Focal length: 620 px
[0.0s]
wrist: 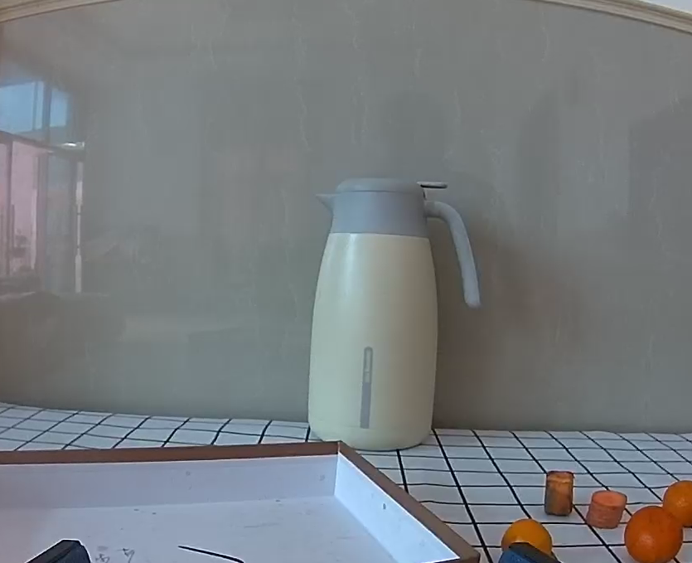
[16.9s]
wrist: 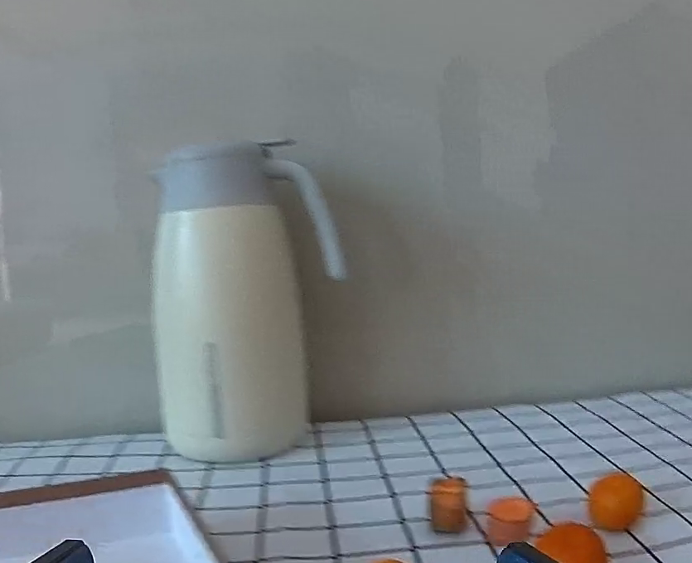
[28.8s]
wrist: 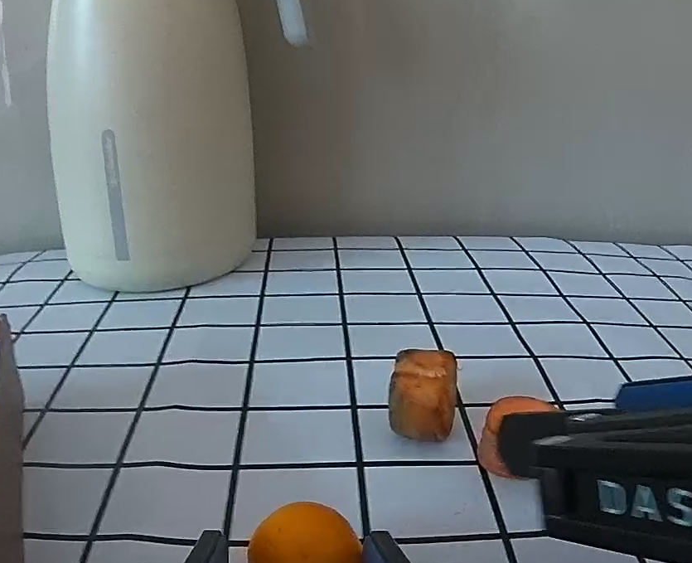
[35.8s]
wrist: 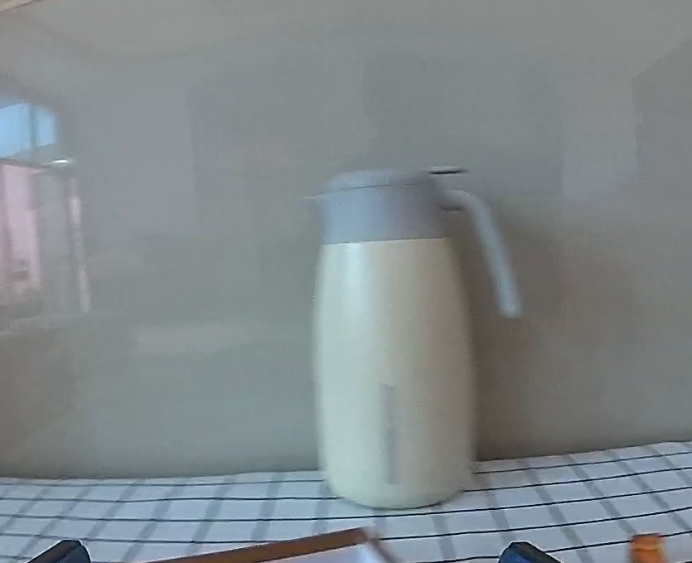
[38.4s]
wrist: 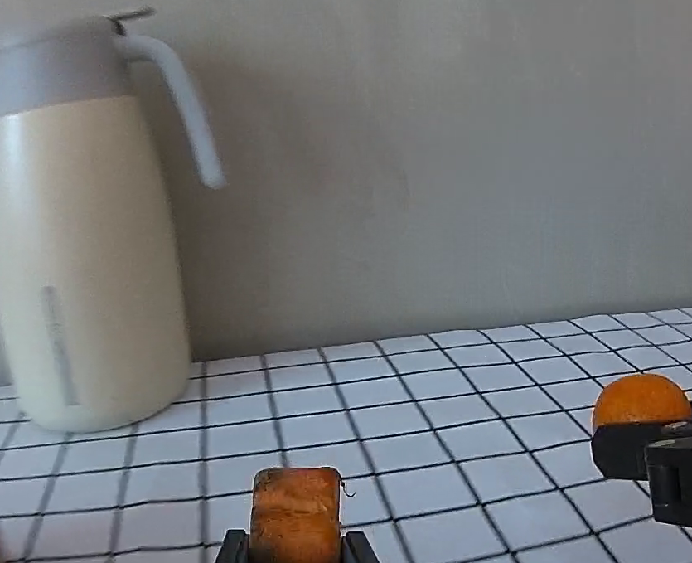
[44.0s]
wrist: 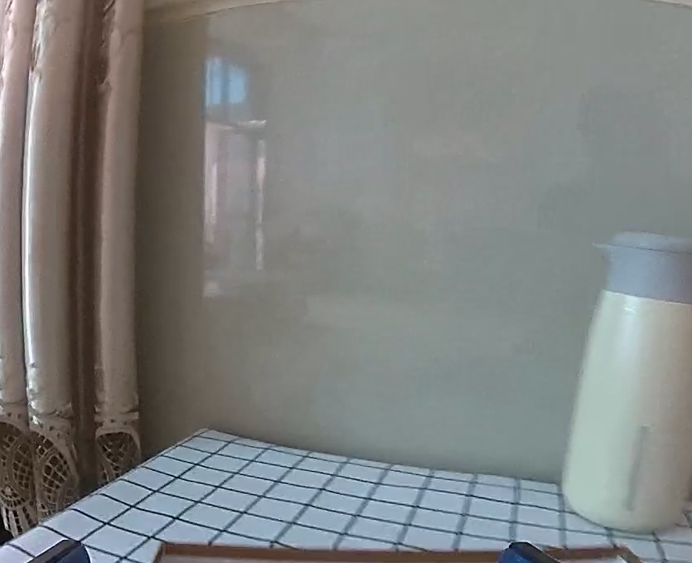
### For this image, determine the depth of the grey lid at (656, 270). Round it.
50 centimetres.

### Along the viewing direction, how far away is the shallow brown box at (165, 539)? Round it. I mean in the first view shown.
37 centimetres.

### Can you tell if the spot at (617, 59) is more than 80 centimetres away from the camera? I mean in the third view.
No.

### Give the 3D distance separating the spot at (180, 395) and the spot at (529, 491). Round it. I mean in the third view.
16 centimetres.

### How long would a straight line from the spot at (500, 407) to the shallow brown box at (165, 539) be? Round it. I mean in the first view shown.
47 centimetres.

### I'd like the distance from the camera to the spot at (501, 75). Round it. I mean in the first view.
73 centimetres.

